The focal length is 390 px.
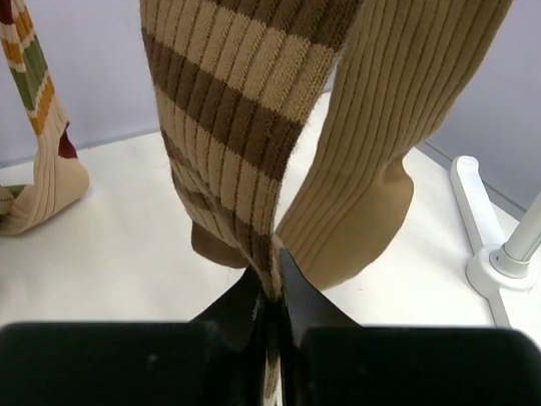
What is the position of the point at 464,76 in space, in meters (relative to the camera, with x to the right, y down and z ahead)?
(0.073, -0.047, 0.146)

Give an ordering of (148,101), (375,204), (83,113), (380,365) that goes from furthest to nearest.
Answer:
1. (148,101)
2. (83,113)
3. (375,204)
4. (380,365)

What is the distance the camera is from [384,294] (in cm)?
36.6

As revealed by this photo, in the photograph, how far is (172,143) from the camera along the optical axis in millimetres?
110

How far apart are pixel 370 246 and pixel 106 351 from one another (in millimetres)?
204

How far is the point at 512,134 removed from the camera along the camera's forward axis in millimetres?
538

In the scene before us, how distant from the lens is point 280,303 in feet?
0.310

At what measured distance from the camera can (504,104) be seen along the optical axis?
0.536 metres

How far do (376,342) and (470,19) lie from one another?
13.8 centimetres

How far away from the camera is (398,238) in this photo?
16.68 inches

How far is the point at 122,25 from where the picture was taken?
1.525 feet

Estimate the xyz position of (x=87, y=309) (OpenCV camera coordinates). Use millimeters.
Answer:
(-154, 89, 331)

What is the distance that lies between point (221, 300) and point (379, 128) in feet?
0.358

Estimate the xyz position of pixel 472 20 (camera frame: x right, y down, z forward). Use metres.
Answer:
(0.069, -0.062, 0.133)

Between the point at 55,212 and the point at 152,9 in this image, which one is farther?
the point at 55,212

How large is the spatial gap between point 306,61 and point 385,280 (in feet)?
1.131

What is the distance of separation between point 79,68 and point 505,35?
0.537m

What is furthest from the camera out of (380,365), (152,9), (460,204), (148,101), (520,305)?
(148,101)

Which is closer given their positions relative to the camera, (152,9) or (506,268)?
(152,9)

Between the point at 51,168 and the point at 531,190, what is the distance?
591mm

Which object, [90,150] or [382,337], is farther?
[90,150]

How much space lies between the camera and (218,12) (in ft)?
0.256

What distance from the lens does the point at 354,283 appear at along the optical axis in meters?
0.374
